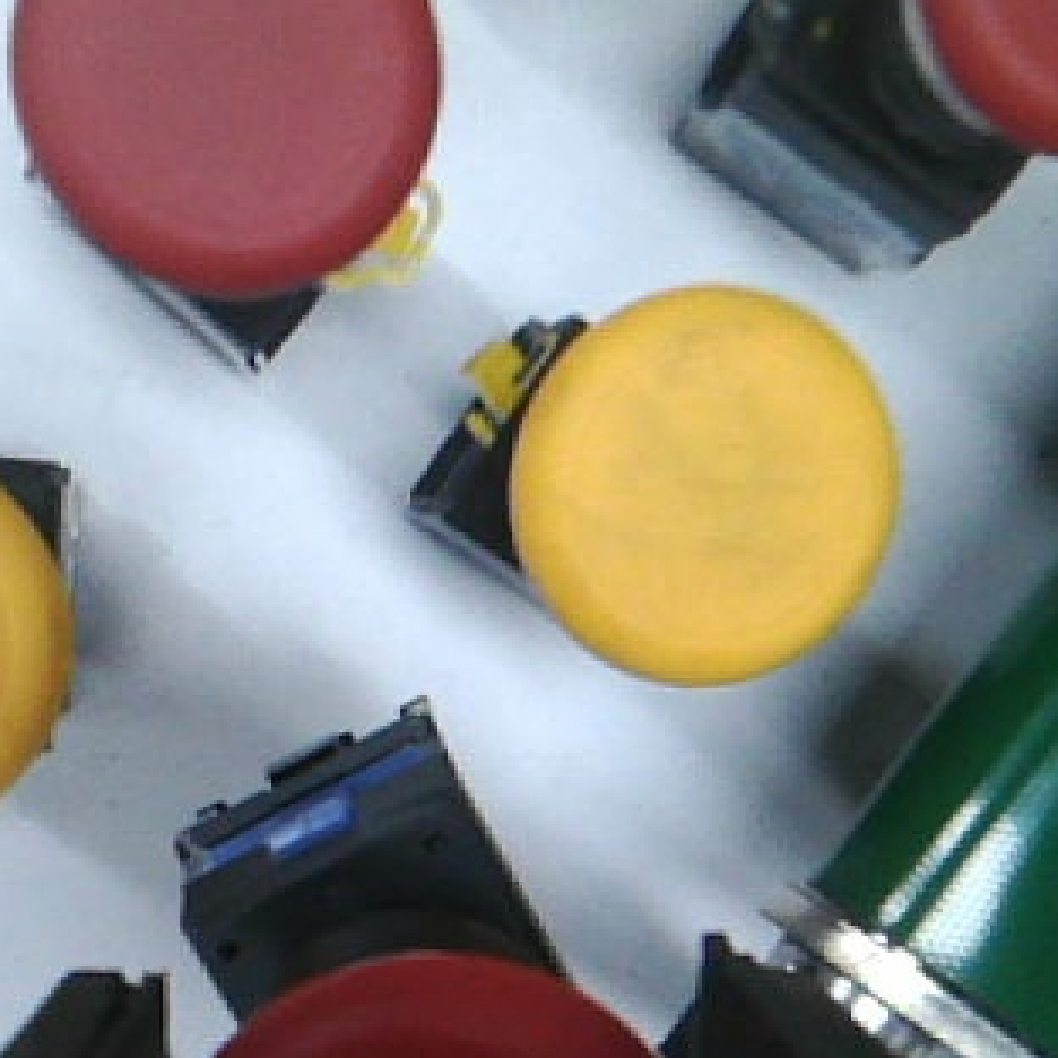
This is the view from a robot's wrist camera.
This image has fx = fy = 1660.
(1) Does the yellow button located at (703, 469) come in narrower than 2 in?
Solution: Yes
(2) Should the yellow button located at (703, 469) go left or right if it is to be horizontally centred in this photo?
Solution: left
